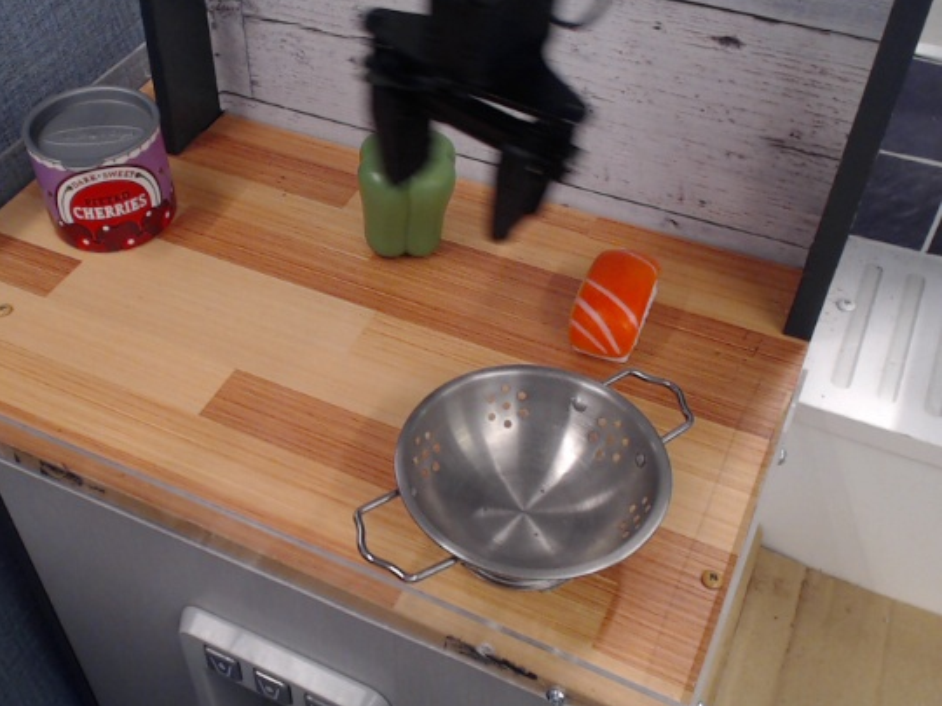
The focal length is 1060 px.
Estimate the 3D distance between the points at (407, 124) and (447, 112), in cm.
2.6
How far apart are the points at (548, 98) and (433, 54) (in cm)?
4.6
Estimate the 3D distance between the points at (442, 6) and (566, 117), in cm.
5.9
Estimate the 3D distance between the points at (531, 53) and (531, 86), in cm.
2.1
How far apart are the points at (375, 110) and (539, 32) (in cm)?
7.2
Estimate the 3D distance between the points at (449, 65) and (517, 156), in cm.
4.2
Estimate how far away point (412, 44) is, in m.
0.406
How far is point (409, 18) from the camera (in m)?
0.417
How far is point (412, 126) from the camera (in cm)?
44.1
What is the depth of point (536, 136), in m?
0.390
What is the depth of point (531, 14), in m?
0.387
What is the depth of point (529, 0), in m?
0.381
